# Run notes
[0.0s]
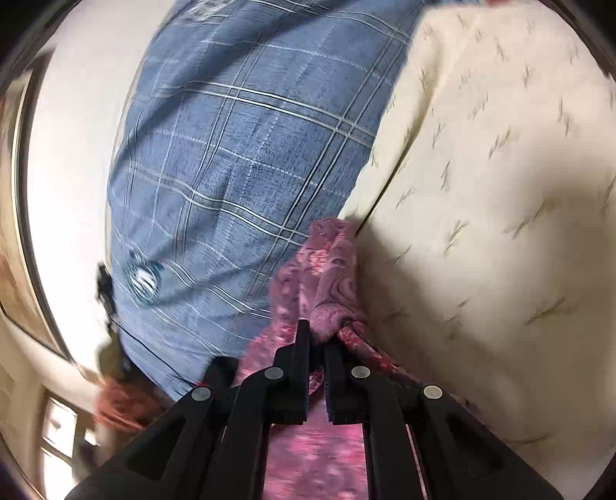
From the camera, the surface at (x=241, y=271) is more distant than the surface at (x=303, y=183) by 7 cm.
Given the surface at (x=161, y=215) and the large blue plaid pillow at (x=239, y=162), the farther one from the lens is the surface at (x=161, y=215).
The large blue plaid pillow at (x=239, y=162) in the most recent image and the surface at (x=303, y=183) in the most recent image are 8 cm apart.
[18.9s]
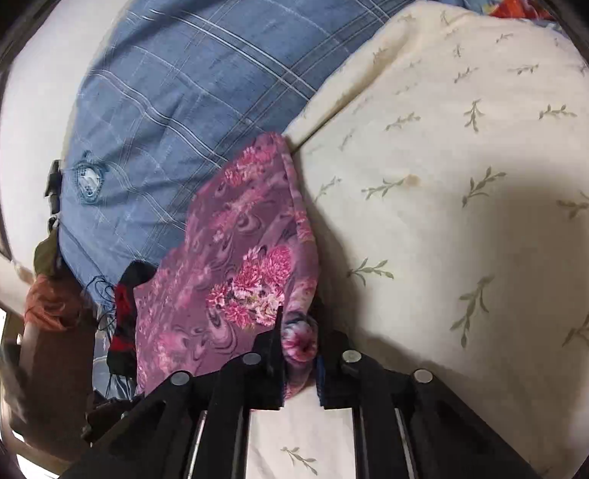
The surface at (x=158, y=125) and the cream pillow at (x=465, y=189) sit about 38 cm from each other.
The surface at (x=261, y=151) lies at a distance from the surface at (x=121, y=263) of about 47 cm.
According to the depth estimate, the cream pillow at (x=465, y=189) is 8 cm from the camera.
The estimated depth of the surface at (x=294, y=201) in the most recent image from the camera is 15 cm.
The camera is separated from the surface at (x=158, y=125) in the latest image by 28 cm.
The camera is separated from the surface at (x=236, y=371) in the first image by 42 cm.
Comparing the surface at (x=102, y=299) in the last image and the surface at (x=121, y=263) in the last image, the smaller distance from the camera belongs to the surface at (x=121, y=263) in the last image.
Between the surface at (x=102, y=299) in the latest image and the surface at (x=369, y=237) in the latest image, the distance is 82 cm.
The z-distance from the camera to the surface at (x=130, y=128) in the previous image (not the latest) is 25 cm.
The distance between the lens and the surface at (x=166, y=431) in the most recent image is 4 cm.
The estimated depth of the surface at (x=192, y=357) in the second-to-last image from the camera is 47 cm.
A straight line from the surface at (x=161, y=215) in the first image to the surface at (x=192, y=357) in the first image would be 33 cm long.
